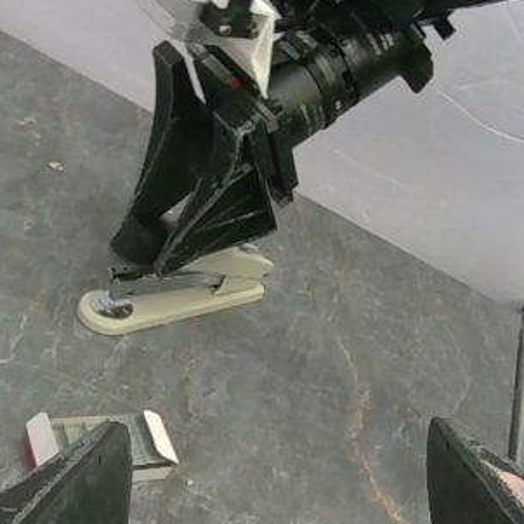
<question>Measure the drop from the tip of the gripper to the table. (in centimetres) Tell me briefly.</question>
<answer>To bring its tips level with the table, the hand must descend 22.7 cm.</answer>
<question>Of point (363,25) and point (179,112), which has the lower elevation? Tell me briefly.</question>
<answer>The one that's lower is point (179,112).</answer>
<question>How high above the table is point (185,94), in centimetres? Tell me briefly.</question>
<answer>Measured up from the table, point (185,94) is at 15.5 cm.</answer>
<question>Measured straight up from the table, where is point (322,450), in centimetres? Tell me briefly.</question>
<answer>Measured up from the table, point (322,450) is at 0.0 cm.</answer>
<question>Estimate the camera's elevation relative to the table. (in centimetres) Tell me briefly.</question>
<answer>The lens's height over the table is 32.9 cm.</answer>
